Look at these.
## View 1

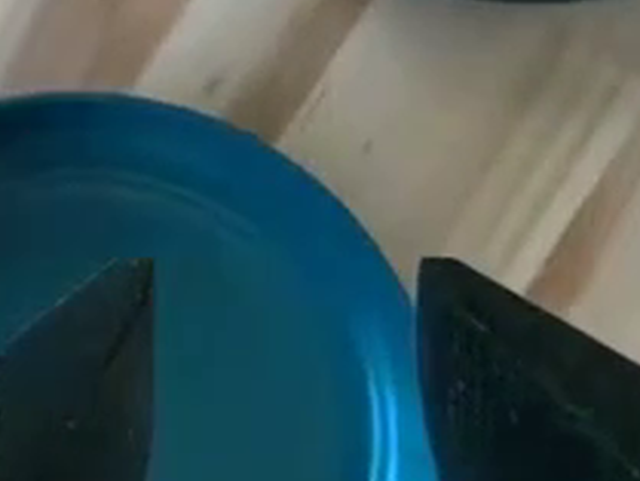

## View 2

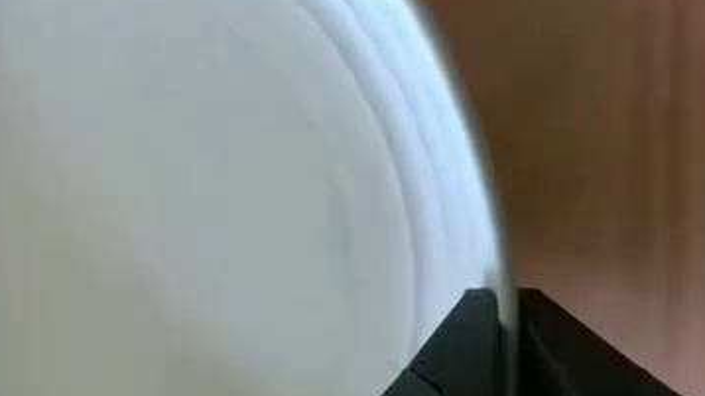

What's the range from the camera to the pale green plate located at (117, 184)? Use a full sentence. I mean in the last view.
The pale green plate located at (117, 184) appears at a camera distance of 14.8 cm.
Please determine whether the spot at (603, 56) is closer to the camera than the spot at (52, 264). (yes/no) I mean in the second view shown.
yes
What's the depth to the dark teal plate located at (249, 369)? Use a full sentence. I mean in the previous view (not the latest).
Looking through the camera, the dark teal plate located at (249, 369) is about 29.3 cm away.
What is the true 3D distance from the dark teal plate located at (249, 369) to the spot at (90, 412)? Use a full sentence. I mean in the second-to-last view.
The dark teal plate located at (249, 369) and the spot at (90, 412) sit about 22.5 cm from each other.
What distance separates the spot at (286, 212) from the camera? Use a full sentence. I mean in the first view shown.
The scene depth at the spot at (286, 212) is 27.5 cm.
